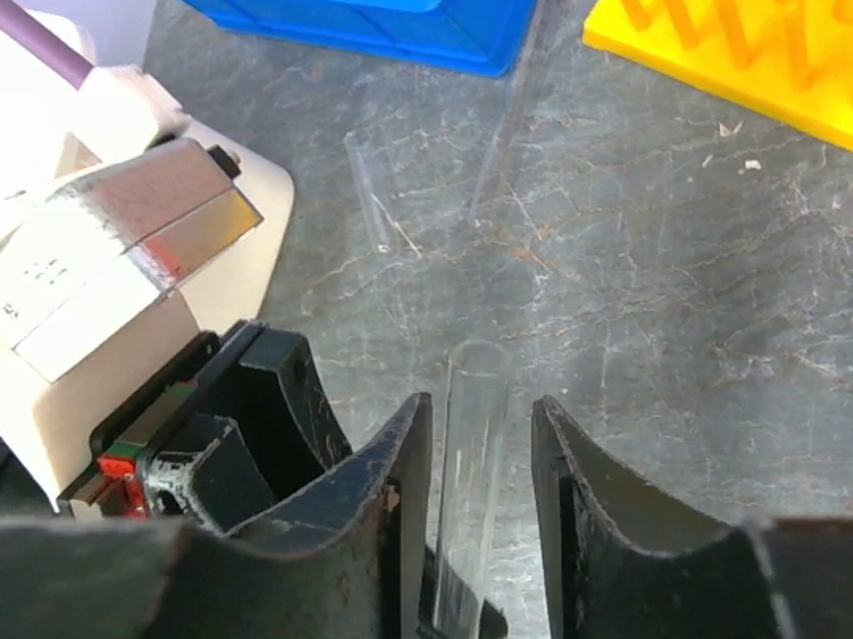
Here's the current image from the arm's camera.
- With a forward move of 33 mm, do the fingertips end up short of where they'd be level with the tube near (49, 48)? Return a boolean.
= true
- In this image, would the tube near (49, 48) be right or left of the blue compartment bin near (447, 10)?
= left
- Toward the blue compartment bin near (447, 10): does the tube near (49, 48) go closer to the camera or farther from the camera?
= farther
